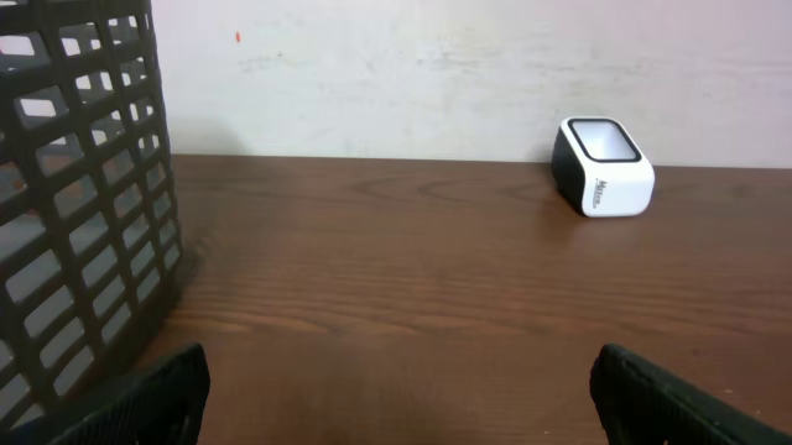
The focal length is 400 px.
By how much, and which way, is the grey slatted basket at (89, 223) off to the side of the gripper? Answer in inches.

6.6 to the left

how far do I still have to push forward to be even with the grey slatted basket
Answer in inches. Leave out the unit.

4.9

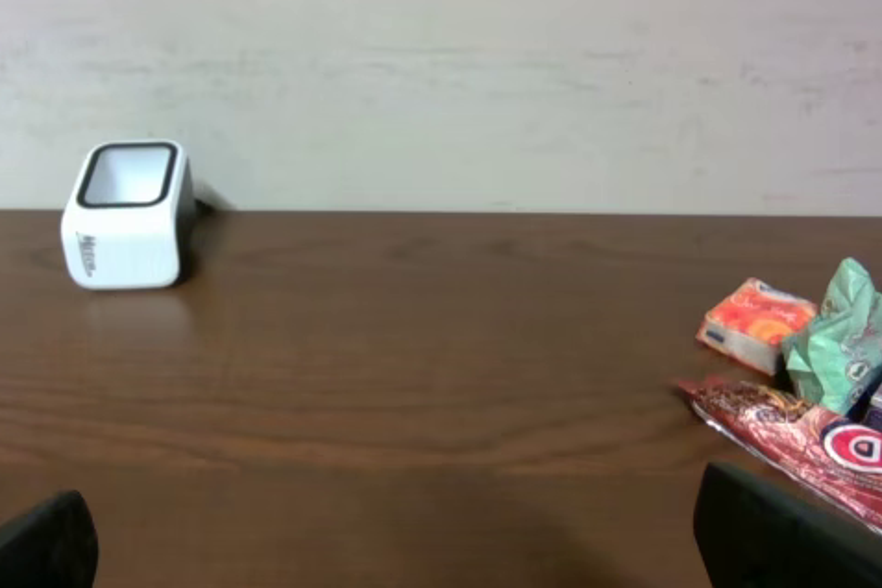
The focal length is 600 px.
By how much, and which way, is the long red wrapper off to the side of the gripper? Answer in inches.

9.2 to the right

how far do I still have to push forward to be even with the orange snack packet at (762, 313)
Answer in inches. Leave out the unit.

11.4

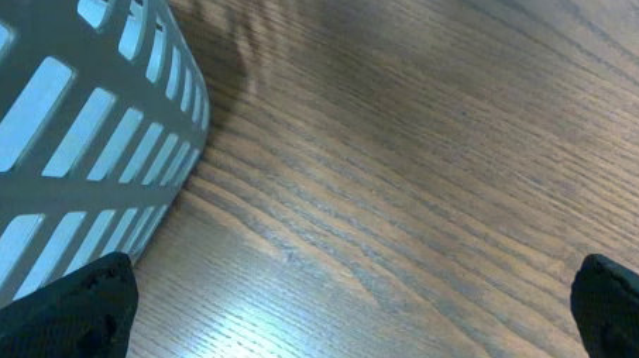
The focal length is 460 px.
By how much, and which way, is the grey basket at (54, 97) off to the side of the gripper? Answer in inches.

2.5 to the left

how far do I still have to push forward to be even with the grey basket
Answer in inches. Leave out the unit.

0.8

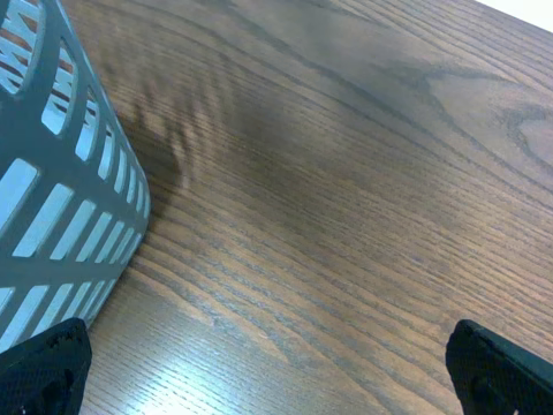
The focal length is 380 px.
By how much, and which way, is the grey basket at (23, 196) off to the side of the gripper? Answer in inches.

2.5 to the left

how far do I still have to push forward to be even with the grey basket
Answer in inches. Leave out the unit.

0.8

